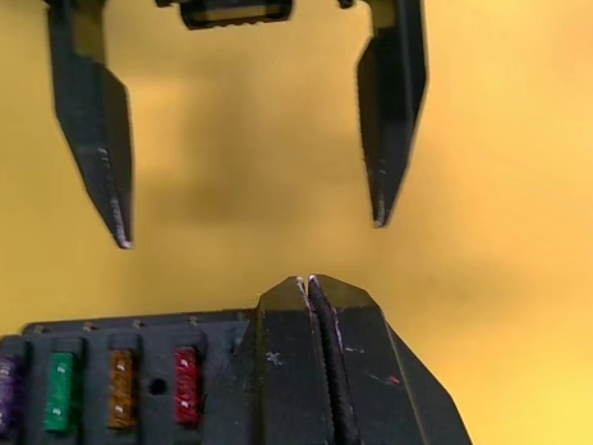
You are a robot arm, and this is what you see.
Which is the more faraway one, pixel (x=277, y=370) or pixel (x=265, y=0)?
pixel (x=265, y=0)
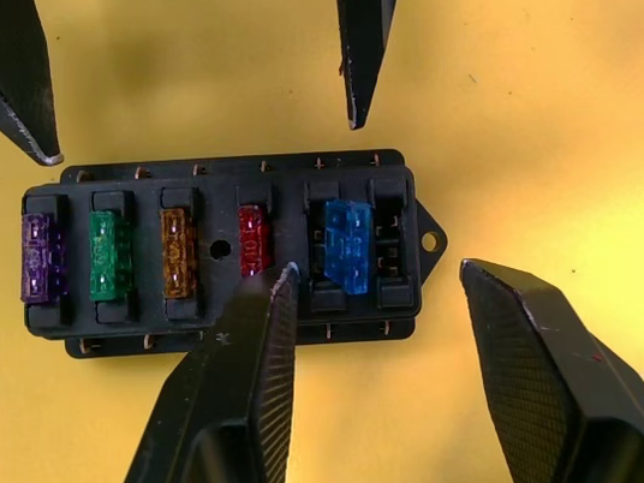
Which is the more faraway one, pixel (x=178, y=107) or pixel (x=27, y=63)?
pixel (x=178, y=107)
